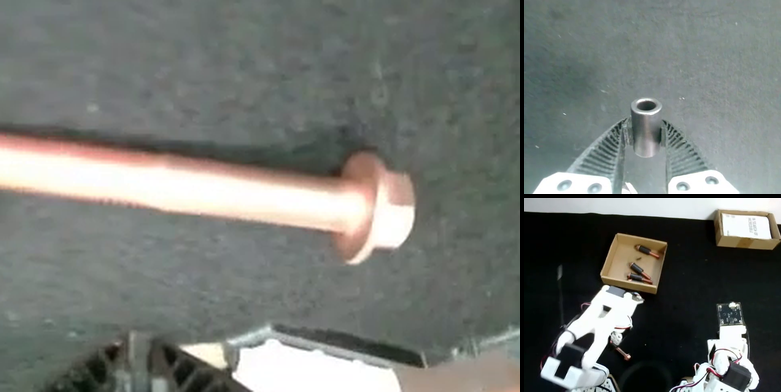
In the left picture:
Measured in 3D, the distance from the copper-coloured flanged metal bolt at <177, 185> to the surface at <393, 4> is 47 mm.
Between the surface at <277, 287> and the copper-coloured flanged metal bolt at <177, 185>, the one that lies farther from the camera is the surface at <277, 287>.
Taking depth into account, the surface at <80, 374> and the surface at <474, 259> are 98 mm apart.
When the surface at <393, 4> and the surface at <474, 259> are compared by camera distance, the farther is the surface at <474, 259>.
The surface at <124, 96> appears at a camera distance of 127 mm.
Relative to the camera, the surface at <21, 48> sits at a depth of 118 mm.
